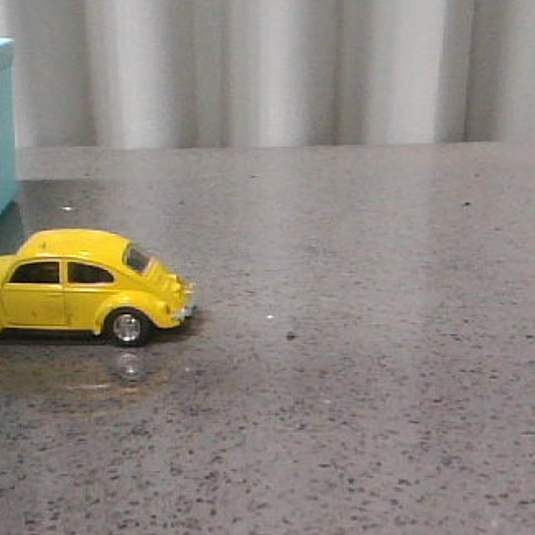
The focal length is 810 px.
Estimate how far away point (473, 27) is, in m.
0.766
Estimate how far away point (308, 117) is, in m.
0.727
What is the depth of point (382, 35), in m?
0.724
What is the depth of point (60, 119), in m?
0.754
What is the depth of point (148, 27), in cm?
68.7
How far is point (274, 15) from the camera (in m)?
0.684
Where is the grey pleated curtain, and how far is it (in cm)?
(279, 45), 69.0 cm
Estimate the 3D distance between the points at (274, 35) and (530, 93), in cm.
24.3
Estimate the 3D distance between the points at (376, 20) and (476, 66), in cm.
11.8
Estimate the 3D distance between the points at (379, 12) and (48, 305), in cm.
52.7
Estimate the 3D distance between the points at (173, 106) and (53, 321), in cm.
44.8
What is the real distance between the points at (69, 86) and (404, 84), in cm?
30.9
